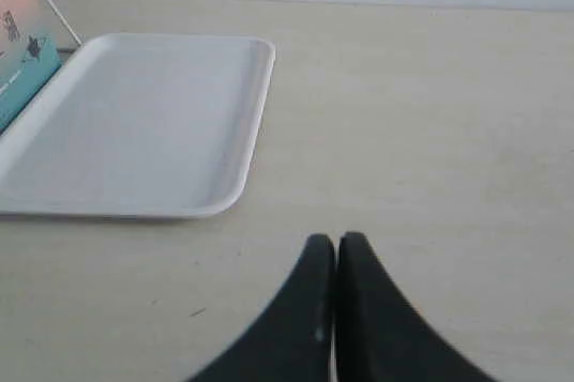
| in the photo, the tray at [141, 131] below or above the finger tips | above |
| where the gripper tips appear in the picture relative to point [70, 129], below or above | below |
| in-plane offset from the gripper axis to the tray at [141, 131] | 16.2 cm left, 8.2 cm down |
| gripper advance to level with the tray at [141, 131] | 31.4 cm |
